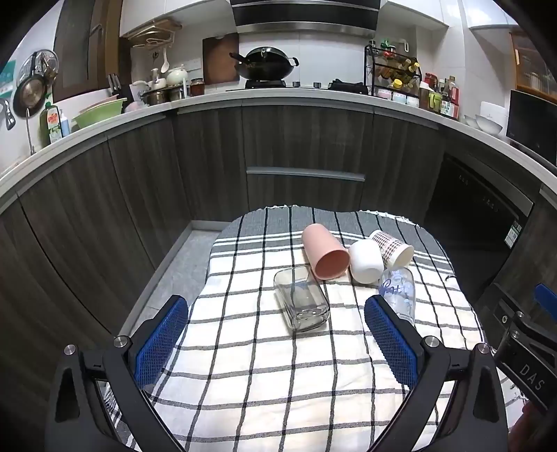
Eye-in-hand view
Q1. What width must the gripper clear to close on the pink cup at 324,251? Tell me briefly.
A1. Around 68 mm, I'd say.

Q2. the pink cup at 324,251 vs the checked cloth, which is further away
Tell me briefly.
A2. The more distant is the pink cup.

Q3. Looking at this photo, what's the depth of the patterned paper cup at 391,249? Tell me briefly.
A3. Close to 381 mm.

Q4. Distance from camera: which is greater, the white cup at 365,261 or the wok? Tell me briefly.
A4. That's the wok.

